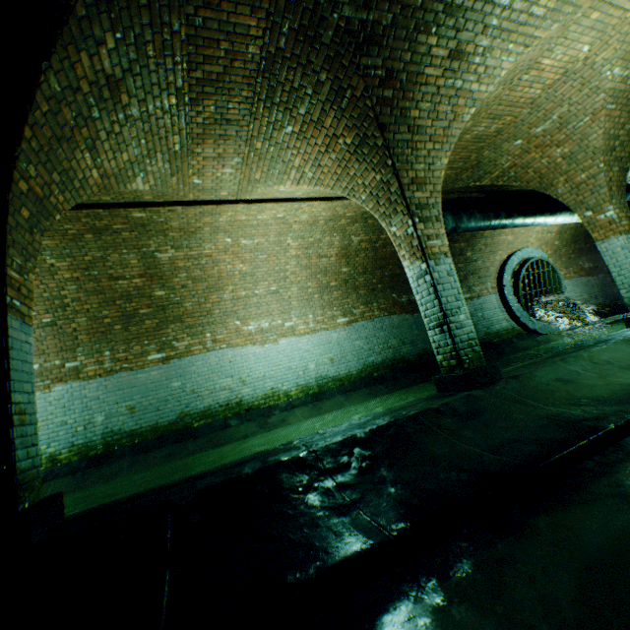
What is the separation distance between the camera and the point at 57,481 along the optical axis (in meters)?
6.09

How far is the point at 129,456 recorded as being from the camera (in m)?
6.73

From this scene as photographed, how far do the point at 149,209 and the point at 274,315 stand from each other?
399 cm

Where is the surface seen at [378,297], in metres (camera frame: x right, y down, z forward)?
(2.00, -0.54, 9.91)

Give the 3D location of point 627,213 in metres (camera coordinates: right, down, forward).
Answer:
(6.40, -2.09, 6.45)

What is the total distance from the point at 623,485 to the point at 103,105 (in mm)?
5550

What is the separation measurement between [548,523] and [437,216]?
152 inches

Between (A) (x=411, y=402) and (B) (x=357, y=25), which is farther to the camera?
(A) (x=411, y=402)

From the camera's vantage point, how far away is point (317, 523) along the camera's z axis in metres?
2.18

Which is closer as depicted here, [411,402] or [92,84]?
[92,84]

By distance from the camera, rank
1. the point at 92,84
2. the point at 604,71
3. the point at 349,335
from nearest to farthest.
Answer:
the point at 92,84 → the point at 604,71 → the point at 349,335

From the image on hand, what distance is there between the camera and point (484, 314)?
1130cm

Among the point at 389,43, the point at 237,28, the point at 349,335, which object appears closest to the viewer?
the point at 237,28

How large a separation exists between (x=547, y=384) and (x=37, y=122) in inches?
240

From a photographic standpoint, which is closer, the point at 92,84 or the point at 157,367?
the point at 92,84

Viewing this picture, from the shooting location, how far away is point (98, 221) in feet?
18.6

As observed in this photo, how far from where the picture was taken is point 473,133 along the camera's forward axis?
6117 mm

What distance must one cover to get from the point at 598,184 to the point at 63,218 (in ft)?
33.0

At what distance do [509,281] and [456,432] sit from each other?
10670 millimetres

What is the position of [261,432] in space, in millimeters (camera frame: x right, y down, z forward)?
(-1216, 2667, 7141)

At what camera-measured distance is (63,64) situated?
2.78 metres

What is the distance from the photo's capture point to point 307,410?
7906mm

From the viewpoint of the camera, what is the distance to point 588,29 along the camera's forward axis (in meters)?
4.46
